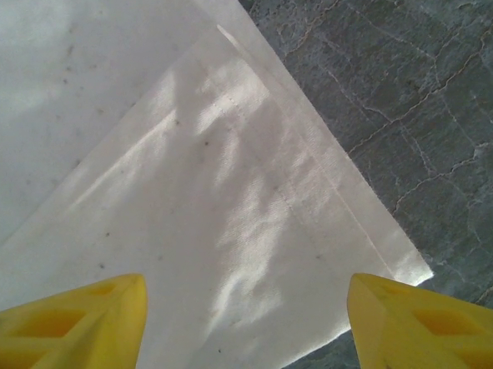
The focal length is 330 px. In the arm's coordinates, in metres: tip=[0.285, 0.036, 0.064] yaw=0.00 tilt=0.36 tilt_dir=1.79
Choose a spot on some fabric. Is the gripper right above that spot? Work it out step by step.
Fabric: at (221, 193)
Going straight down, the gripper lands at: (256, 234)
Offset right in the picture ~ -0.015 m
Offset up in the picture ~ 0.018 m
Picture right, in the arm's axes = (cos(yaw), sin(yaw)) = (cos(0.00), sin(0.00)) = (1.000, 0.000)
Picture up, in the arm's axes = (-sin(yaw), cos(yaw)) = (0.000, 1.000)
Move = offset right * picture right + offset up * picture up = -0.015 * (1.000, 0.000) + 0.018 * (0.000, 1.000) = (-0.015, 0.018) m
Target = tip + move = (0.285, 0.036) + (-0.015, 0.018) = (0.270, 0.054) m
Distance to move = sqrt((-0.015)**2 + 0.018**2) = 0.023 m
Lined up (within 0.02 m)? 0.023 >= 0.02, so no
